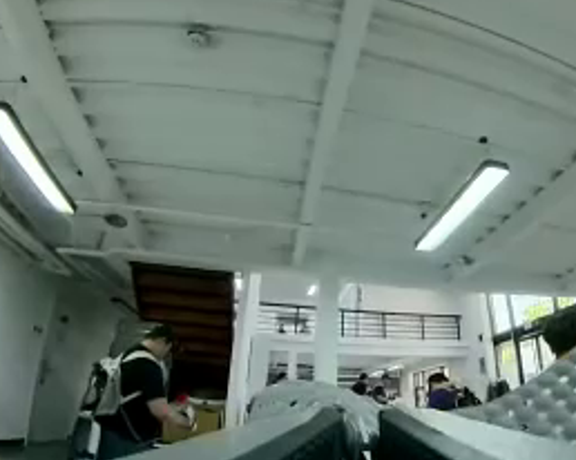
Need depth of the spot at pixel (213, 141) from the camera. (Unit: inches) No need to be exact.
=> 91
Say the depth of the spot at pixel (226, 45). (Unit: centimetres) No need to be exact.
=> 166
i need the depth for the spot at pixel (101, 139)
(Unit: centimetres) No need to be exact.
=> 238
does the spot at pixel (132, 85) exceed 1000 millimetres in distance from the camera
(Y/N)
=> Y.
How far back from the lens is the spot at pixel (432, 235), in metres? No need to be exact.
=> 2.42
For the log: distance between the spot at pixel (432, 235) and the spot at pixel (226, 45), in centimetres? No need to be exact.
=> 191
